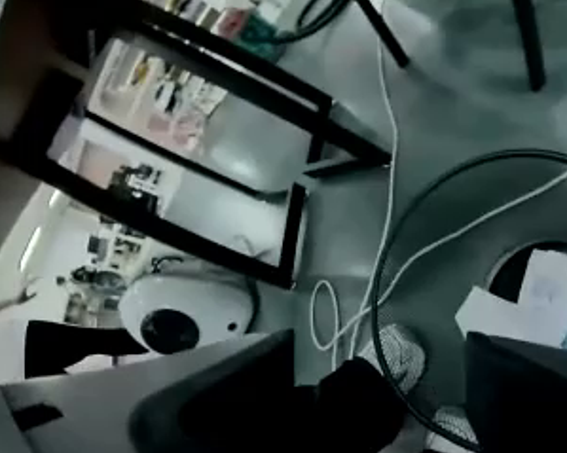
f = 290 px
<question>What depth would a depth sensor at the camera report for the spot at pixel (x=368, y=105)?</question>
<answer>Estimated at 78.8 centimeters.</answer>
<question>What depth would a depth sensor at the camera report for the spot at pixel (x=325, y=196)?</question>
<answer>Estimated at 84.8 centimeters.</answer>
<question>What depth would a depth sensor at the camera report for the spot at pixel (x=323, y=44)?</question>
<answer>Estimated at 123.8 centimeters.</answer>
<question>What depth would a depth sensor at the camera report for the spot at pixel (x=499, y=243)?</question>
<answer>Estimated at 37.9 centimeters.</answer>
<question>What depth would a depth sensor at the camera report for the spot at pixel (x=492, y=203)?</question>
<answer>Estimated at 40.4 centimeters.</answer>
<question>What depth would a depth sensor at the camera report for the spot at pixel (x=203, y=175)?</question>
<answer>Estimated at 103.5 centimeters.</answer>
